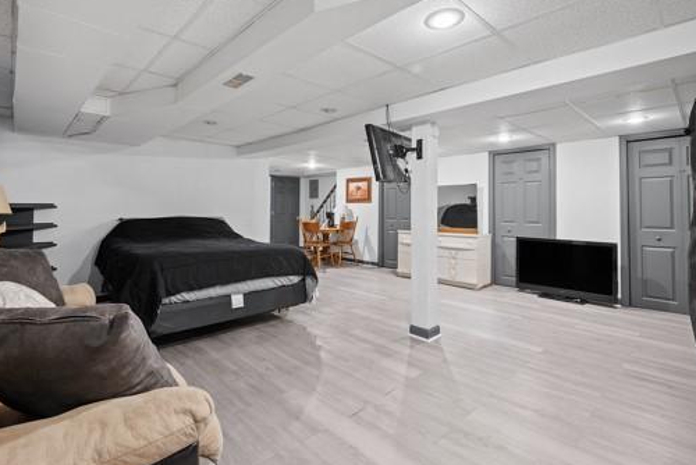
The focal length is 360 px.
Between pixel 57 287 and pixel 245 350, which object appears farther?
pixel 245 350

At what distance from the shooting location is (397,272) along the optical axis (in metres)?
6.76

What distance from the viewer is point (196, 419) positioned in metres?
0.96

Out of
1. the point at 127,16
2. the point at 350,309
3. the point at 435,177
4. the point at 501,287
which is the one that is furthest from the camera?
the point at 501,287

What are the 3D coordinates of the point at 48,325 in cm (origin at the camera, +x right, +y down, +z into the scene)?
(-74, 23, 90)

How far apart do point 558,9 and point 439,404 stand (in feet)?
7.79

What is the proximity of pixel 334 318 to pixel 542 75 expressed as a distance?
9.72 feet

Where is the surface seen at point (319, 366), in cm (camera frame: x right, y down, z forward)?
(-22, 102, 278)

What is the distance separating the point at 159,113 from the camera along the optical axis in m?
3.35

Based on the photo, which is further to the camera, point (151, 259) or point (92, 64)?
point (151, 259)

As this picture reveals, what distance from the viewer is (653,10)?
195 cm

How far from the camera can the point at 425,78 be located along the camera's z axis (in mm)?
2907

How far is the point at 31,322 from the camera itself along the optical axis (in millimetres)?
904

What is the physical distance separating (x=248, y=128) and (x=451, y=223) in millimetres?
3815

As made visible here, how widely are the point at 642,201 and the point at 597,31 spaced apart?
336 centimetres

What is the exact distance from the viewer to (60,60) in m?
2.18

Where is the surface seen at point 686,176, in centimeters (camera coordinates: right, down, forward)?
(395, -66, 421)

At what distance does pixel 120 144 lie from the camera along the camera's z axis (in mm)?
4671

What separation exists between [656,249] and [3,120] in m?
7.92

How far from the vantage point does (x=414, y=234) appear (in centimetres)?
345

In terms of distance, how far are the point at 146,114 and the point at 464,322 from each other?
12.5 feet

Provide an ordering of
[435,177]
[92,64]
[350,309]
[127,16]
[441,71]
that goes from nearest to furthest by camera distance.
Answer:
[127,16]
[92,64]
[441,71]
[435,177]
[350,309]

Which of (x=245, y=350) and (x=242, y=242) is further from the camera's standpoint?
(x=242, y=242)
